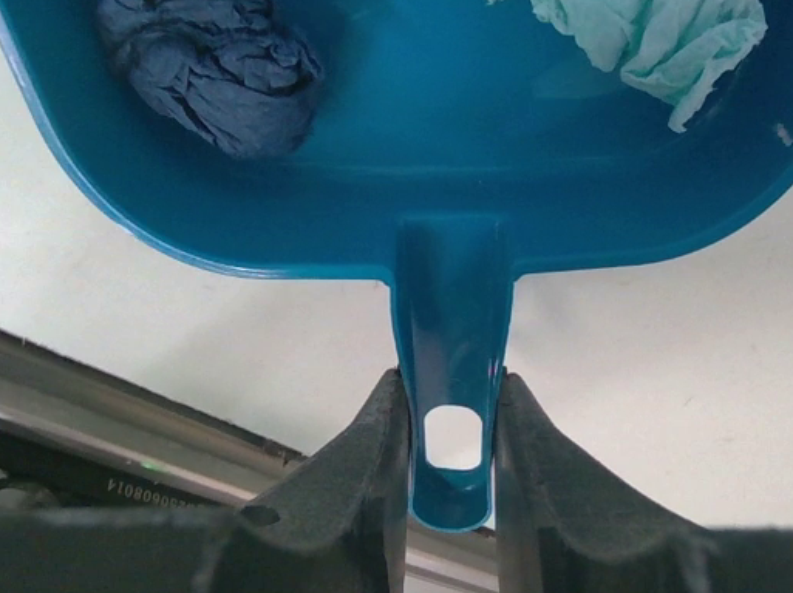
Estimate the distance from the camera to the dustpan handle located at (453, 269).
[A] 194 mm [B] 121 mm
[B] 121 mm
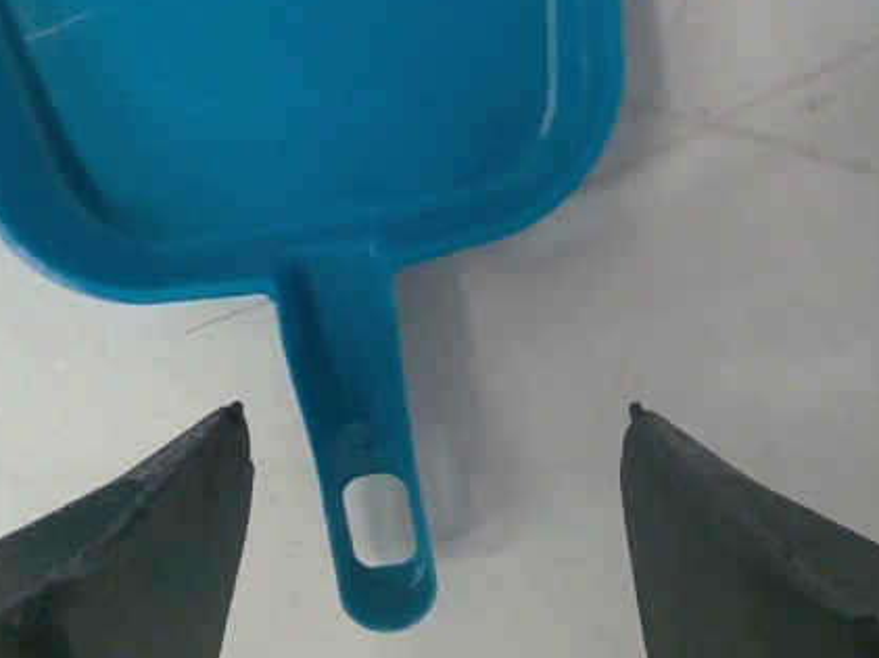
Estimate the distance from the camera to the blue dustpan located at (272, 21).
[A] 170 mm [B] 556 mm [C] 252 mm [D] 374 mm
[A] 170 mm
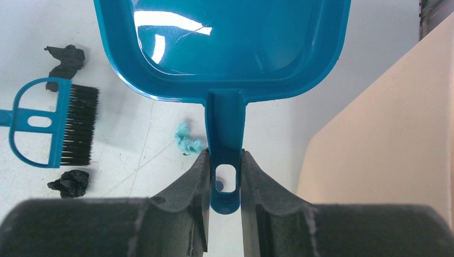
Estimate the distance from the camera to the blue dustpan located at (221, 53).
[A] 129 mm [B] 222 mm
[A] 129 mm
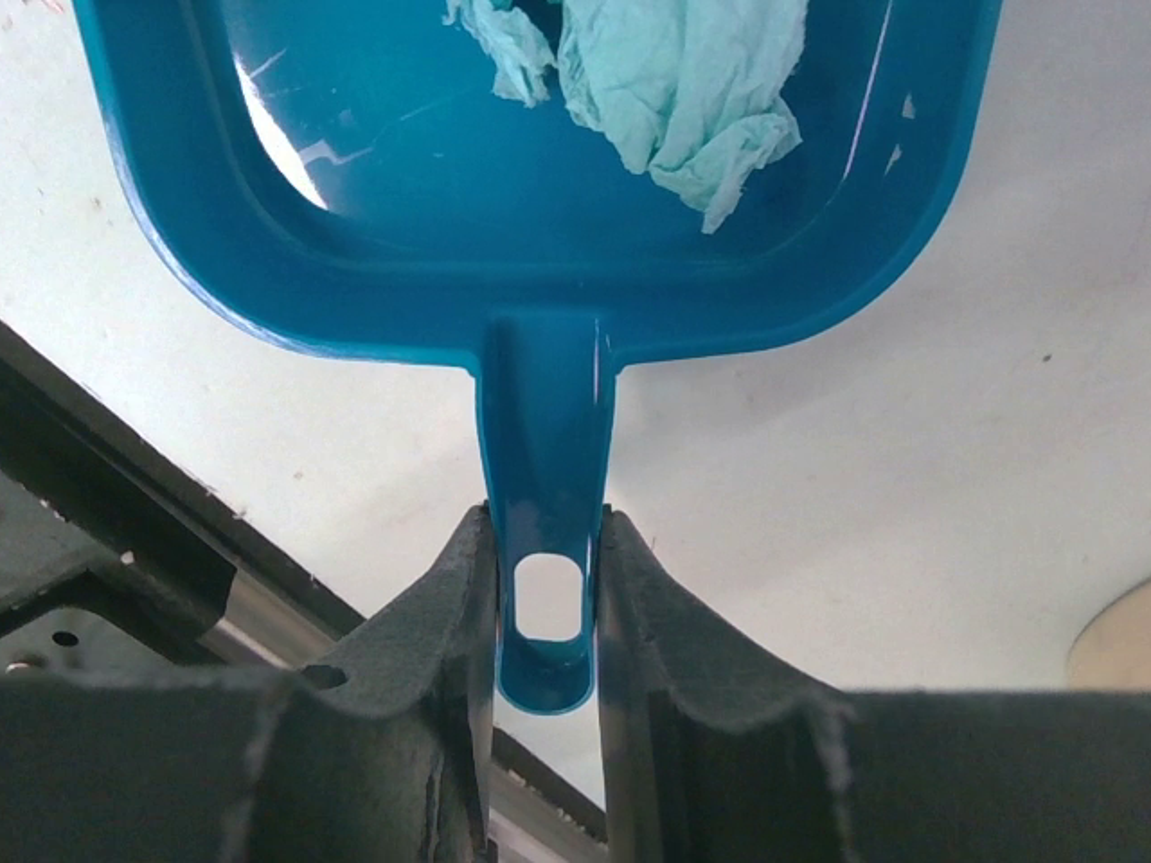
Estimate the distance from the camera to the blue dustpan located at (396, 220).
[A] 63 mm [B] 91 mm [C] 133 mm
[C] 133 mm
